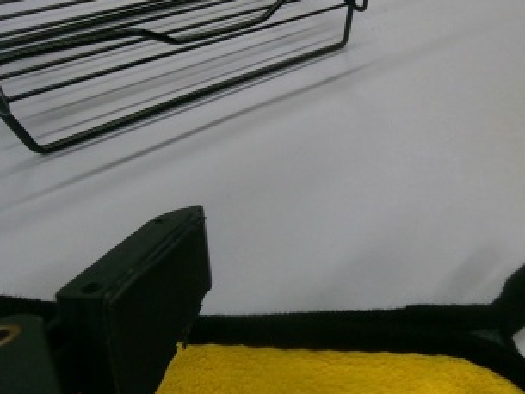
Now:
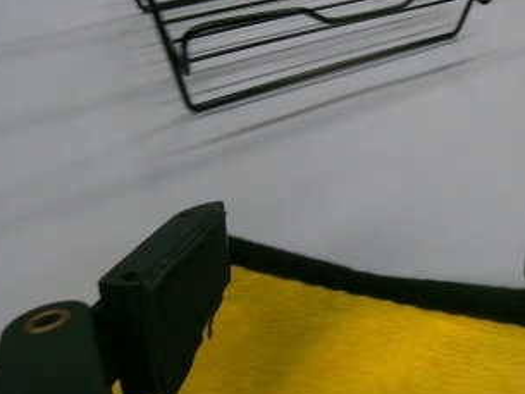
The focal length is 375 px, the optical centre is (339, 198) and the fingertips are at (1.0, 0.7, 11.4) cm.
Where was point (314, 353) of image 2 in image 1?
out of view
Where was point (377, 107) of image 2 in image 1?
[260, 126]
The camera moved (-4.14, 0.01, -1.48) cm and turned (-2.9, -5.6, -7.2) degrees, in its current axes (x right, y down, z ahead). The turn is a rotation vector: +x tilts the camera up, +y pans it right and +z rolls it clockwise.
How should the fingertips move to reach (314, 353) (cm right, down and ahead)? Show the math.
Same point in image 1: out of view, so can't triangulate
Depth by eye: about 14.1 cm
Right of the camera = (x - centre x) * depth / focal length = (314 - 339) * 14.1 / 375 = -0.9 cm
Down from the camera = (y - centre y) * depth / focal length = (353 - 198) * 14.1 / 375 = 5.8 cm
From the fingertips = (right, down, depth) - fingertips = (-0.9, 5.8, 14.1) - (1.0, 0.7, 11.4) = (-1.9, 5.1, 2.7) cm
Between the fingers? no
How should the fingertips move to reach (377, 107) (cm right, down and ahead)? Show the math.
Same point in image 1: (260, 126)
Lens distortion: small
Without the rotation = (260, 126) rotated by (2.9, 5.6, 7.2) degrees = (308, 100)
Shift in x = 308 - 377 = -69 px
Pixels from centre = 308 - 339 = -31 px
Depth = (focal length * move right - pixels from centre * move ahead) / shift = (375 * (-4.14) - (-31) * (-1.48)) / (-69) = (-1552.5 - 45.88) / (-69) = -1598.38 / (-69) = 23.2 cm
Right of the camera = (x - centre x) * depth / focal length = (377 - 339) * 23.2 / 375 = 2.4 cm
Down from the camera = (y - centre y) * depth / focal length = (107 - 198) * 23.2 / 375 = -5.6 cm
From the fingertips = (right, down, depth) - fingertips = (2.4, -5.6, 23.2) - (1.0, 0.7, 11.4) = (1.4, -6.3, 11.8) cm
Between the fingers? no
